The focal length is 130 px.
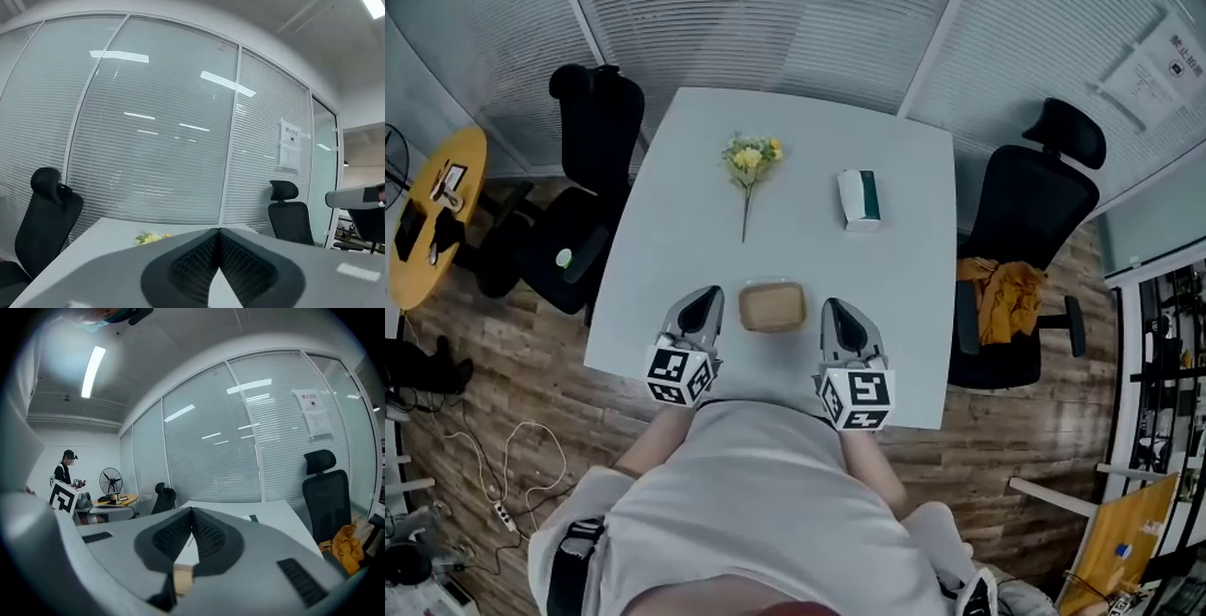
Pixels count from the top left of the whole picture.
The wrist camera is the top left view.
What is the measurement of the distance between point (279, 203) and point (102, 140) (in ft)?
4.281

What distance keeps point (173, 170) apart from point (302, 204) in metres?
1.122

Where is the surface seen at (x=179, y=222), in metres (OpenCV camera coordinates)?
(-0.099, 0.456, 0.852)

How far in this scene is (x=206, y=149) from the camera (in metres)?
0.936

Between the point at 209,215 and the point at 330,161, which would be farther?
the point at 330,161

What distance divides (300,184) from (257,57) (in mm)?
1440

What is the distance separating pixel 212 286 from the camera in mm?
318

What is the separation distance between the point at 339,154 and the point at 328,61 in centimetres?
196.9

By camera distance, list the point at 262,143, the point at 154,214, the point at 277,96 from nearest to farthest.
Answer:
the point at 154,214
the point at 262,143
the point at 277,96

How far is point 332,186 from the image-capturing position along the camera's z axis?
1340 millimetres

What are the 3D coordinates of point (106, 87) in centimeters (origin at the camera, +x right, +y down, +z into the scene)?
(-60.2, -45.3, 83.7)

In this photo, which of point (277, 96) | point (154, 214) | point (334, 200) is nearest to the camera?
point (334, 200)

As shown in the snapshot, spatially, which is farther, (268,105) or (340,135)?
(340,135)

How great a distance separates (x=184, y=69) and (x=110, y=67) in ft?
1.764

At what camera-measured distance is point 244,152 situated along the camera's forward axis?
998mm

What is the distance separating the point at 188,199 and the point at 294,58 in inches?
86.42

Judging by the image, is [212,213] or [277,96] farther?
[277,96]

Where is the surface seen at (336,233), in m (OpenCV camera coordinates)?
(2.363, 1.363, 1.244)

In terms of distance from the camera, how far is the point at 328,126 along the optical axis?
1438 millimetres

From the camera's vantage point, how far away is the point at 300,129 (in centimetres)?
117.9

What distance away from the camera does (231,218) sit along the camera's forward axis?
921 millimetres

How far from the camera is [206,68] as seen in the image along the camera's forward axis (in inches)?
39.43

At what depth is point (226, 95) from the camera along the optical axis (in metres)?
1.012
